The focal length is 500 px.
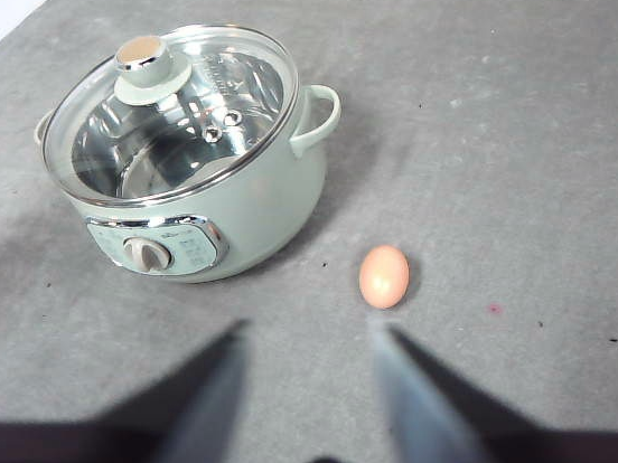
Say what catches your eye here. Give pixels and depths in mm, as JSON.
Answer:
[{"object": "pot", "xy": [256, 205], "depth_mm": 425}, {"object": "egg", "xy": [384, 277], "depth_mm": 420}, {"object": "grey table", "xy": [535, 133], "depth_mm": 519}]

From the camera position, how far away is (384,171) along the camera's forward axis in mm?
535

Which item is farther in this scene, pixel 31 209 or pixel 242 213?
pixel 31 209

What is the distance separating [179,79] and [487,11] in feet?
1.432

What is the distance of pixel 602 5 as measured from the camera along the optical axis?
61.2 centimetres

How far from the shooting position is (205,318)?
1.562 ft

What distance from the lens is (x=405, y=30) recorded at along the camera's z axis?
67.0 cm

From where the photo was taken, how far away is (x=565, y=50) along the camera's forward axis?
58.0 centimetres

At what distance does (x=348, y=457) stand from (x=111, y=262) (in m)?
0.321

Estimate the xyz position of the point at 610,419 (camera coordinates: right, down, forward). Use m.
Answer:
(0.212, 0.133, 0.352)

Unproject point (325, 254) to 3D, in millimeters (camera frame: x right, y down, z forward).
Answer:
(16, 22, 490)

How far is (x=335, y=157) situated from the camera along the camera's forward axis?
0.564 m

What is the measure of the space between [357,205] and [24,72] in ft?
2.061

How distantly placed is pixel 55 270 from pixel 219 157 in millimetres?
215

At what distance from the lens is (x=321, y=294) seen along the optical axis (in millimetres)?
464

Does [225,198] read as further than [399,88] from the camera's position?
No

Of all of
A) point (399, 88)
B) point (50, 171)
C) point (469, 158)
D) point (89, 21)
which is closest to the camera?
point (50, 171)

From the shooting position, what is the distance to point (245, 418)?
41.2 cm
